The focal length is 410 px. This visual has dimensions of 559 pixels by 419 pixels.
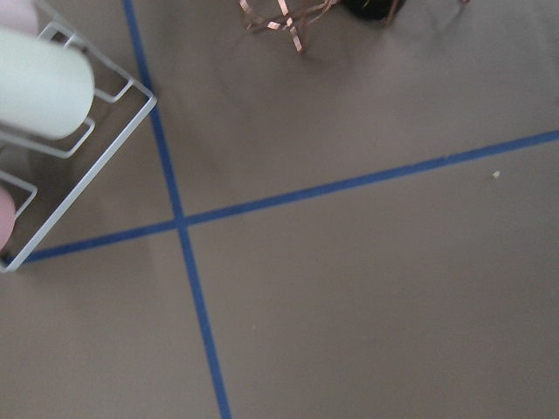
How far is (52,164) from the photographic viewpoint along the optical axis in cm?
43.6

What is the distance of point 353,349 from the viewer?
16.22 inches

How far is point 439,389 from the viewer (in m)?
0.406

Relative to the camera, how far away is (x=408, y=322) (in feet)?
1.352

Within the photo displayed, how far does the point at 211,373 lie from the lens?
41.5cm

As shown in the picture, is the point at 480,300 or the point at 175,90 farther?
the point at 175,90

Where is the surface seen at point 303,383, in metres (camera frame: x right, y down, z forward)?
(0.024, 0.174, 0.411)

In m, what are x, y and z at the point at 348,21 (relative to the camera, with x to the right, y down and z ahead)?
(0.073, -0.204, 0.435)

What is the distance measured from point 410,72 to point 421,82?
0.015 m

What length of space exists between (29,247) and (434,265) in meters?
0.424

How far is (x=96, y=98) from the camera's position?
0.439 meters

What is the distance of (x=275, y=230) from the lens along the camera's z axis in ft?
1.392

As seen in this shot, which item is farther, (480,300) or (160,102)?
(160,102)

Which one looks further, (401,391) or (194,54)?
(194,54)

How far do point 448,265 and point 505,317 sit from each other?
0.075m

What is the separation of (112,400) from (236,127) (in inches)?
12.24

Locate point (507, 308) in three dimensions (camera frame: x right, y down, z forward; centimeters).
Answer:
(22.9, 9.7, 40.7)

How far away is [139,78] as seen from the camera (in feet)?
1.445

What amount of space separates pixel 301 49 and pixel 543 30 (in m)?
0.249

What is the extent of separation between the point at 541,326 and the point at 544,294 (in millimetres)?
31

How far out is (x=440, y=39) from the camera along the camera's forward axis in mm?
419
